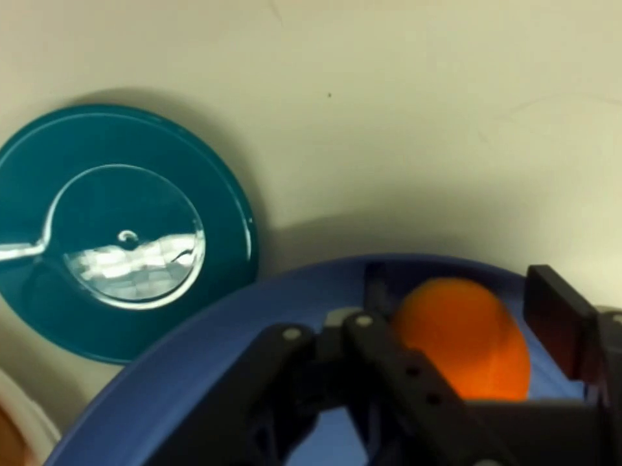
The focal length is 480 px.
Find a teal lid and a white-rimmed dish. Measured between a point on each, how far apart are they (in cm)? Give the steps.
Teal lid: pixel (112, 213), depth ≈ 18.0 cm
White-rimmed dish: pixel (15, 402), depth ≈ 17.8 cm
Offset across the image ≈ 7.9 cm
Depth offset = 18.0 - 17.8 = 0.2 cm
Straight-line distance = sqrt(offset across the image^2 + depth offset^2) = sqrt(7.9^2 + 0.2^2) = 7.9 cm
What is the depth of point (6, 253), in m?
0.178
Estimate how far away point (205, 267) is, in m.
0.184
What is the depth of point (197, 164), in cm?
17.3
